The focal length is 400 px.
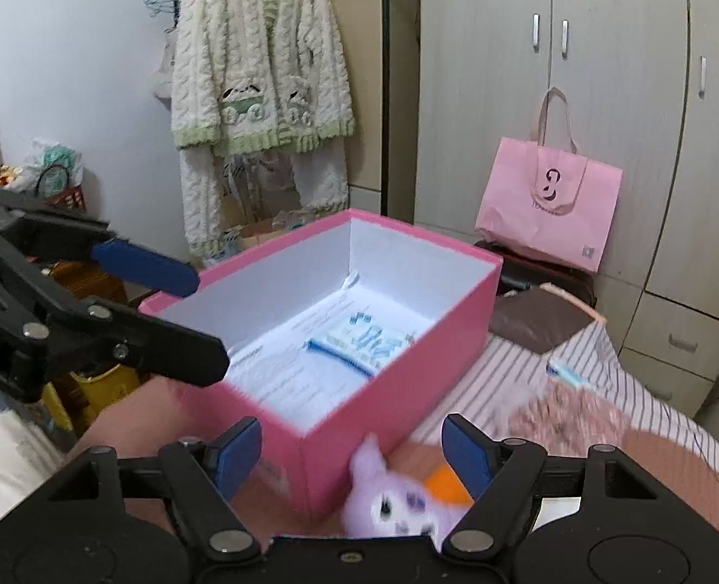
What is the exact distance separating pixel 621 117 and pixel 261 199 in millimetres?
1365

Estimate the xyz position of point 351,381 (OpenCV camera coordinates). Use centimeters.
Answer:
(-0.8, 8.9, 39.7)

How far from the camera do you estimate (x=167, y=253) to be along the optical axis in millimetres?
1654

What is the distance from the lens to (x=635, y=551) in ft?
0.14

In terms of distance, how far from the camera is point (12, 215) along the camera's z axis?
5.46 inches

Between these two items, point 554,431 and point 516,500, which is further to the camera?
point 554,431

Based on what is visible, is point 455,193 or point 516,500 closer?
point 516,500

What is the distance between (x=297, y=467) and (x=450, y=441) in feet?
0.44

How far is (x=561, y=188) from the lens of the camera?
85.8 centimetres

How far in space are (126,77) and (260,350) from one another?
55.77 inches

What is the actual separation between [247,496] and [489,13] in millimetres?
1124

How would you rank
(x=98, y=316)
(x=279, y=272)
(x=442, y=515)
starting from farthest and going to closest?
(x=279, y=272), (x=442, y=515), (x=98, y=316)

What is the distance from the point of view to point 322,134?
1.20m

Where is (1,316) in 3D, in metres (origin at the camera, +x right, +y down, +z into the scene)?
(-0.094, 0.004, 0.077)

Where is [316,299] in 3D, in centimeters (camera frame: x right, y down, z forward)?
(-5.4, 0.9, 51.4)

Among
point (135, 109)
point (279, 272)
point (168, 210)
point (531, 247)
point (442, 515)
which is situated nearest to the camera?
point (442, 515)

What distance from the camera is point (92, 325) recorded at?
0.10 m

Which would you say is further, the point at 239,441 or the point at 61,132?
the point at 61,132

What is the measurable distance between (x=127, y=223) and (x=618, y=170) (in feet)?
5.50

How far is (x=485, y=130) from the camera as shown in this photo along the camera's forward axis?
995mm

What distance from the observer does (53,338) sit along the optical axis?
91 mm

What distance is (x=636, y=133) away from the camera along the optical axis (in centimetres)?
77.2

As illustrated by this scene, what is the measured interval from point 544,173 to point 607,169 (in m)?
0.16
